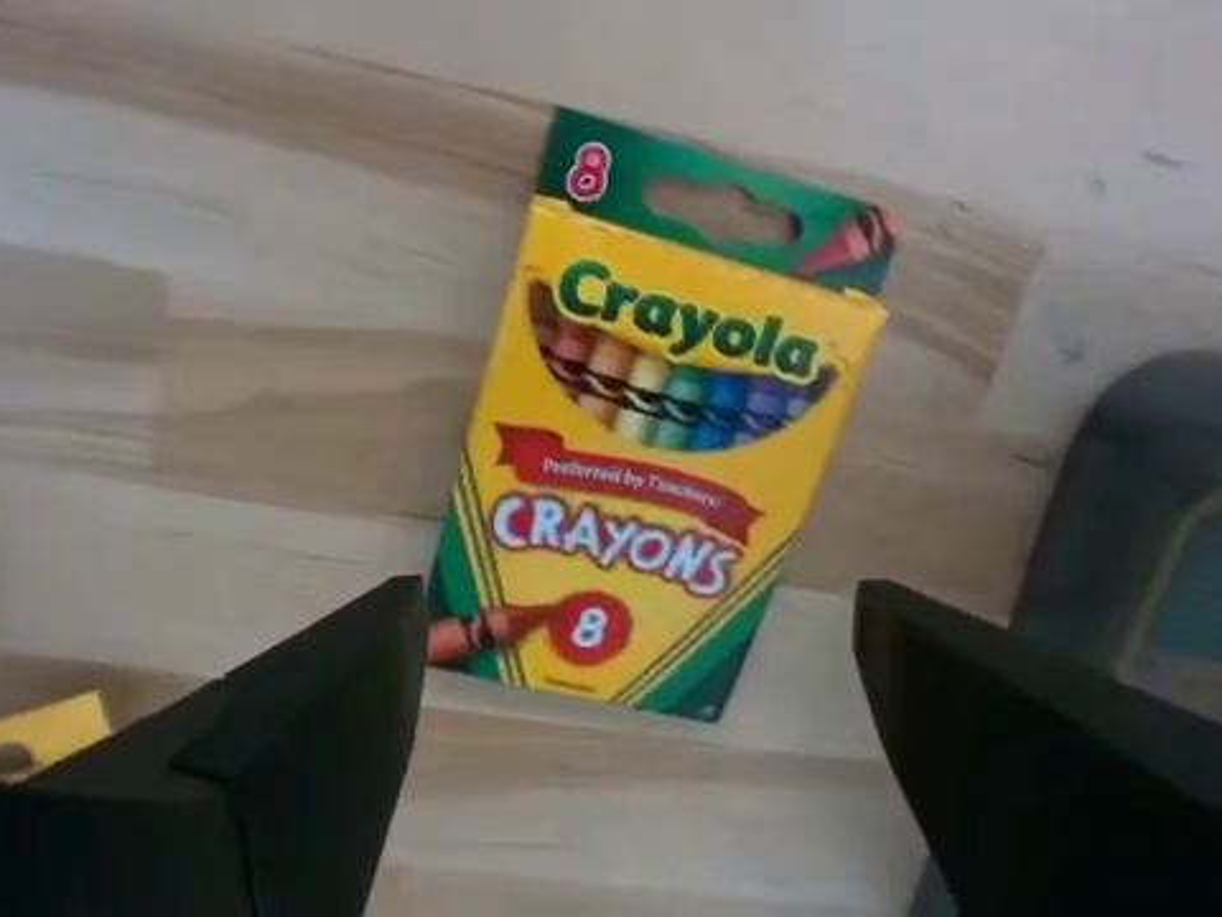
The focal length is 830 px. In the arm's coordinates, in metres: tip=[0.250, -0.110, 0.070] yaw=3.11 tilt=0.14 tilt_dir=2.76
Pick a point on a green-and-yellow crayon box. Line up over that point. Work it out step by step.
Green-and-yellow crayon box: at (681, 345)
Where the gripper would land: (576, 436)
Gap right in the image: about 0.021 m
Gap up in the image: about 0.019 m
Image right, in the arm's axes = (cos(yaw), sin(yaw)) = (cos(3.11), sin(3.11)) = (-1.000, 0.032)
Image up, in the arm's axes = (-sin(yaw), cos(yaw)) = (-0.032, -1.000)
Move = gap right * image right + gap up * image up = 0.021 * (-1.000, 0.032) + 0.019 * (-0.032, -1.000) = (-0.022, -0.018) m
Goal = tip + move = (0.250, -0.110) + (-0.022, -0.018) = (0.228, -0.128) m
Distance to move = sqrt((-0.022)^2 + (-0.018)^2) = 0.028 m
Lined up to begin with (within 0.02 m)? 0.028 >= 0.02, so no
